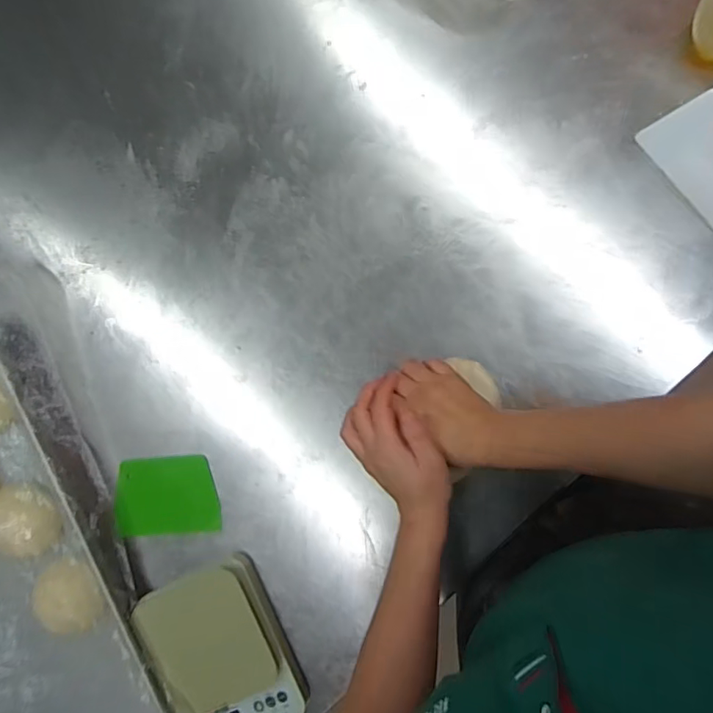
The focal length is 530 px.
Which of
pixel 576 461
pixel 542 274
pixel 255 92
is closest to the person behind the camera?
pixel 576 461

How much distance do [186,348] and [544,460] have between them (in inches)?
16.59

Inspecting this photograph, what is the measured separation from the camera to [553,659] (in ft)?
0.812

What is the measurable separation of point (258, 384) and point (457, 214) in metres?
0.300

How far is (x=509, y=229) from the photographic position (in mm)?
581

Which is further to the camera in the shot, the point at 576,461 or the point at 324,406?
the point at 324,406

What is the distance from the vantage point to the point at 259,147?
24.64 inches

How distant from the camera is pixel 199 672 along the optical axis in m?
0.638

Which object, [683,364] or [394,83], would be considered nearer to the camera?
[683,364]

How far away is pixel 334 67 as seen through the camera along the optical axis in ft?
2.007

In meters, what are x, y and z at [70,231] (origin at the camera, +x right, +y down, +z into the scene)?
(-0.349, -0.152, 0.661)

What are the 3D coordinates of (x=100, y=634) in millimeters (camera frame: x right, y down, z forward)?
(-296, 322, 614)

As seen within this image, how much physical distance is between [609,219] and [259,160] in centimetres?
40.1

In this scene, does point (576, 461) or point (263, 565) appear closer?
point (576, 461)

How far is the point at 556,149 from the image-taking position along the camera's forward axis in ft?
1.907

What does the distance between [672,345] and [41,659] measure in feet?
2.684

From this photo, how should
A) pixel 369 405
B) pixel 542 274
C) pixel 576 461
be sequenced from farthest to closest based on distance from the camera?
1. pixel 542 274
2. pixel 369 405
3. pixel 576 461

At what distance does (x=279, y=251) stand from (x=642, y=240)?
15.89 inches

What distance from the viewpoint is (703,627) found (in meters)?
0.217

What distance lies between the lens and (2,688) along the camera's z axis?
0.667 m

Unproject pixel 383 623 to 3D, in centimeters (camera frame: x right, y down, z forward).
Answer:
(2.4, 23.2, 45.3)

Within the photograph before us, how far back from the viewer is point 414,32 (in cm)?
60.2

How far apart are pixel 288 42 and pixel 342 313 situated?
319 millimetres
